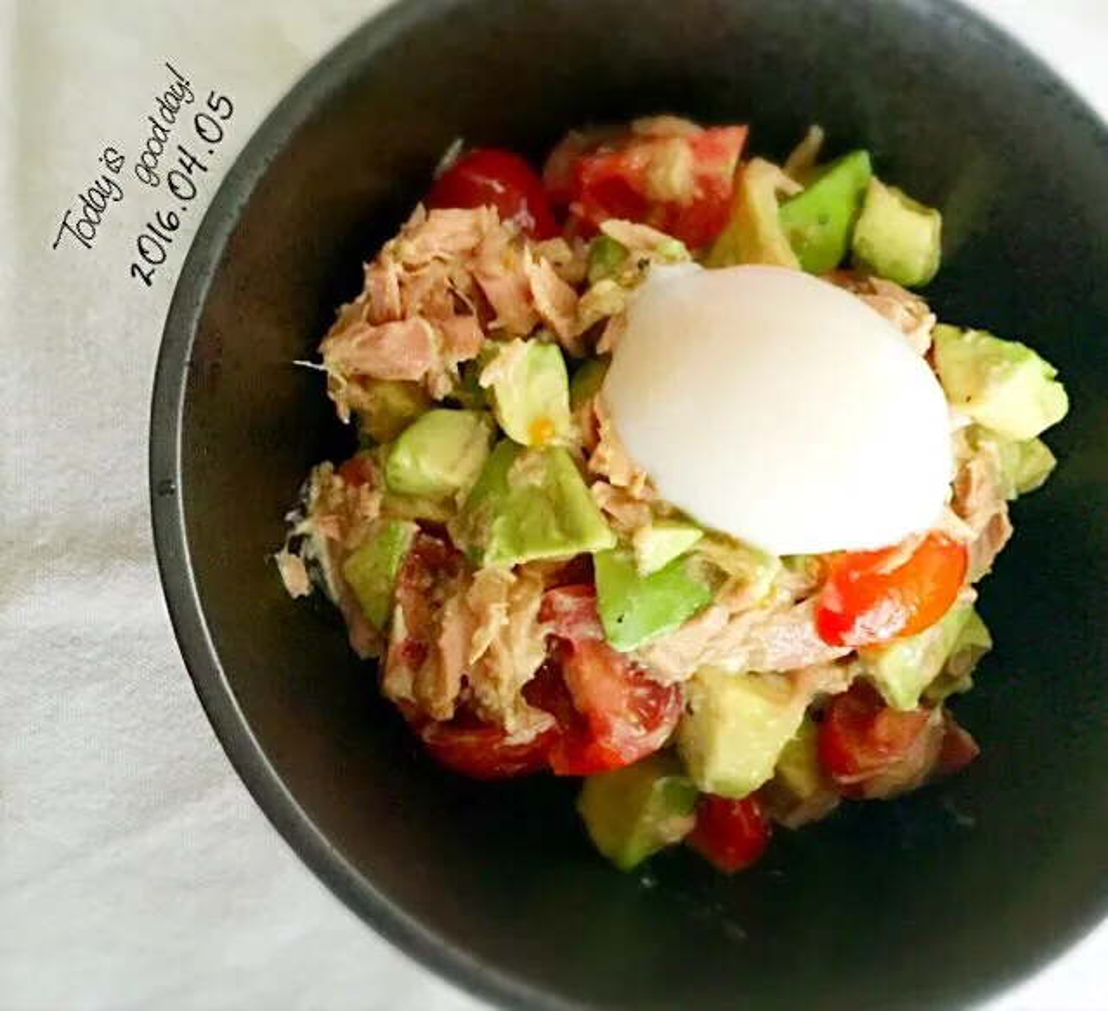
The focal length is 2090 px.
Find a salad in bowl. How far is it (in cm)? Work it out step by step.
Pixel: (673, 484)
Opposite edges: (417, 214), (937, 776)
Size in pixels = √((937 − 417)² + (776 − 214)²) = 766 px
Physical size ≈ 11.9 cm
Distance = focal length × physical size ÷ size in pixels = 2090 × 11.9 ÷ 766 = 32.5 cm
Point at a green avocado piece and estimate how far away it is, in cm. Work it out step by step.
Pixel: (529, 510)
Opposite edges: (458, 514), (599, 508)
Size in pixels = √((599 − 458)² + (514 − 508)²) = 141 px
Physical size ≈ 2.1 cm
Distance = focal length × physical size ÷ size in pixels = 2090 × 2.1 ÷ 141 = 31.1 cm
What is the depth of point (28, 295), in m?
0.381
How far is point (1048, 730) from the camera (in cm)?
33.7
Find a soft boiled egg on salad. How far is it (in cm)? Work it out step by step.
Pixel: (781, 410)
Opposite edges: (628, 326), (944, 500)
Size in pixels = √((944 − 628)² + (500 − 326)²) = 361 px
Physical size ≈ 5.4 cm
Distance = focal length × physical size ÷ size in pixels = 2090 × 5.4 ÷ 361 = 31.3 cm
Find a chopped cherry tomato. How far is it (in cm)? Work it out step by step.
Pixel: (600, 692)
Opposite edges: (559, 588), (628, 763)
Size in pixels = √((628 − 559)² + (763 − 588)²) = 188 px
Physical size ≈ 2.9 cm
Distance = focal length × physical size ÷ size in pixels = 2090 × 2.9 ÷ 188 = 32.2 cm
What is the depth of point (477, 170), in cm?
34.5
